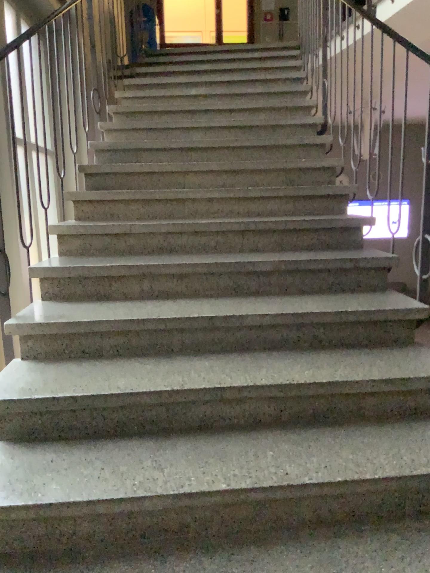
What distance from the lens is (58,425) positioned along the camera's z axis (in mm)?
1519

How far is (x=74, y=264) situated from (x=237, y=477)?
1.25m

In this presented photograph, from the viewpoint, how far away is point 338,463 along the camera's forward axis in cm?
135

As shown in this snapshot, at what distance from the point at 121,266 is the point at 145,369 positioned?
60 cm

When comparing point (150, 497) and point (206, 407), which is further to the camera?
point (206, 407)

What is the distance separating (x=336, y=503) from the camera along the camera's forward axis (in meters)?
1.34

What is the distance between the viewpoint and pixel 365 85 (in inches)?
97.6

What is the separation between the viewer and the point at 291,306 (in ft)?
6.15

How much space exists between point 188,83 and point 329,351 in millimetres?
3205

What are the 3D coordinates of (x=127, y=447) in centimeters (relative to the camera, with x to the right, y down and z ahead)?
(-27, 52, 145)

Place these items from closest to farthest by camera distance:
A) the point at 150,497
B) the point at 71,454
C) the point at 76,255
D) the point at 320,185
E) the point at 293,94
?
the point at 150,497 < the point at 71,454 < the point at 76,255 < the point at 320,185 < the point at 293,94

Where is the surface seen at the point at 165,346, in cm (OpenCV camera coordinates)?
(-19, 26, 184)

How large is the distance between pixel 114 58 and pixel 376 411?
3703 mm

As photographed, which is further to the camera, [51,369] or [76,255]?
[76,255]

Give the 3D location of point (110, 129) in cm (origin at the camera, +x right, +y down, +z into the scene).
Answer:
(-77, -111, 347)

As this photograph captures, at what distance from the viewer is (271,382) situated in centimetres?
156

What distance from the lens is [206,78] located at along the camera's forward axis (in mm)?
4234

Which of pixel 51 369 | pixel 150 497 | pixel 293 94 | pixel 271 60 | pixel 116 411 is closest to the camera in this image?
pixel 150 497

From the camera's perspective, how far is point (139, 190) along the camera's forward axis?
8.94ft

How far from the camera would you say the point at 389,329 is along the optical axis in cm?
188

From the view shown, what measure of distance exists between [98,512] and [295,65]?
4.13 meters

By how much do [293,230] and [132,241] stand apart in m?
0.81

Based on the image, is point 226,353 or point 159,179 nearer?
point 226,353
